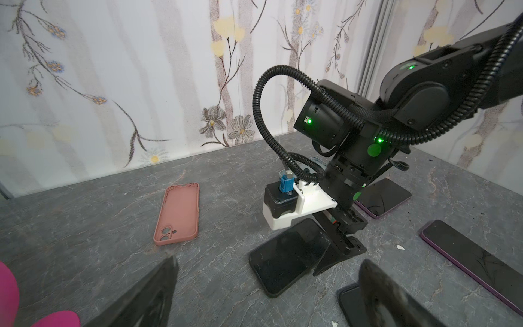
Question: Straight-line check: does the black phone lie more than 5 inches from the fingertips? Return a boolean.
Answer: True

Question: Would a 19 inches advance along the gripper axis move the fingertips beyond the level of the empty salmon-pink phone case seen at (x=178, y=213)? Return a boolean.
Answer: True

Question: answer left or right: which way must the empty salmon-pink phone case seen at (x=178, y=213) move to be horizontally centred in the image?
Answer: Right.

